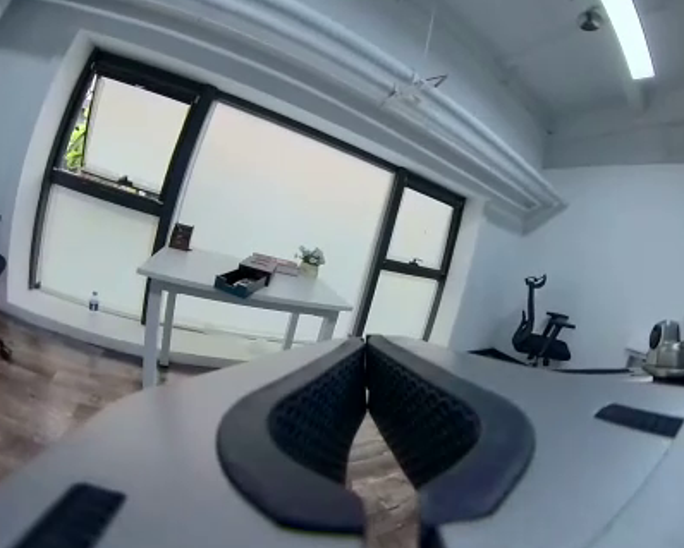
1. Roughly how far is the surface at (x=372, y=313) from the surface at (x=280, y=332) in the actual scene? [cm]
around 85.2 cm
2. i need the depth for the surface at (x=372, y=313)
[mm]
around 2487 mm
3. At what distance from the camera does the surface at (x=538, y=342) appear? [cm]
around 215.6 cm
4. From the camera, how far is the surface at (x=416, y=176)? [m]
around 2.217 m
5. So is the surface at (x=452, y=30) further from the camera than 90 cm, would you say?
yep
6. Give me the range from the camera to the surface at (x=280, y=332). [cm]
around 215.4 cm
